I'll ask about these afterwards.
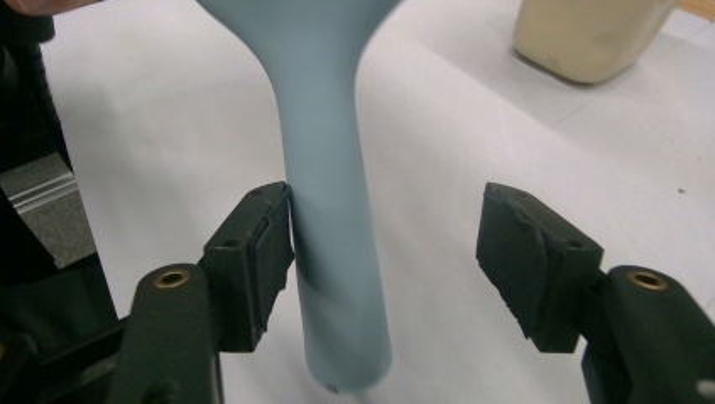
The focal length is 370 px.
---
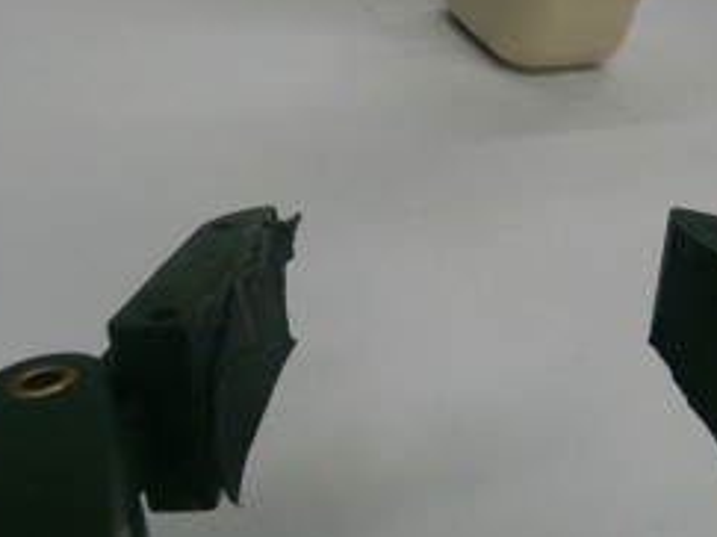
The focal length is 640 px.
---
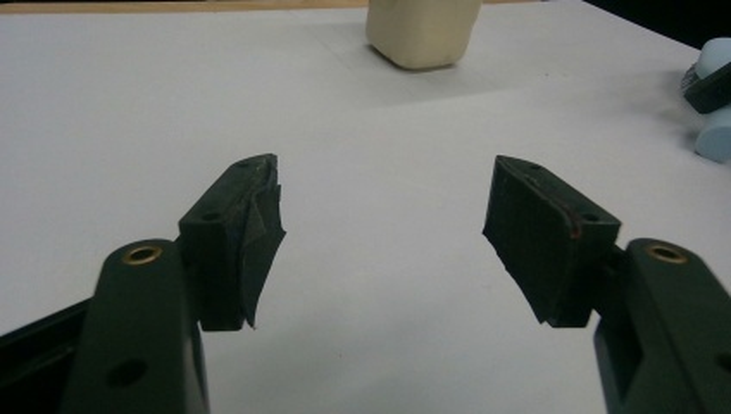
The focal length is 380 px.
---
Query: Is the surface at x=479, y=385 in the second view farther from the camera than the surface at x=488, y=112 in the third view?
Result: no
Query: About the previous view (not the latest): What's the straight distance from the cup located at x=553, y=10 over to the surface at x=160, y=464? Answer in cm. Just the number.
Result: 28
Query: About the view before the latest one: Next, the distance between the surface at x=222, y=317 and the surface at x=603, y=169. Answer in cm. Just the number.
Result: 22
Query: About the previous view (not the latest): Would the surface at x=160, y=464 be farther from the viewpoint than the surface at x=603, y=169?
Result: no
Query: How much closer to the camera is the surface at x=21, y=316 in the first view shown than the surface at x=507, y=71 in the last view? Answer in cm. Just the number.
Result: 11
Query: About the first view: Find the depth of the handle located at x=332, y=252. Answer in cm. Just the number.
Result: 10
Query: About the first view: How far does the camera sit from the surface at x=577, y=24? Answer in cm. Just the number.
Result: 24
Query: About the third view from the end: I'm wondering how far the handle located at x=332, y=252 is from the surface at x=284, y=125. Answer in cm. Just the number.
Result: 4
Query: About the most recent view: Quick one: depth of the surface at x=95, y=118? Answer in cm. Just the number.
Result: 23
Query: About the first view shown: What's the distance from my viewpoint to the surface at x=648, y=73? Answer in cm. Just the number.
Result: 28
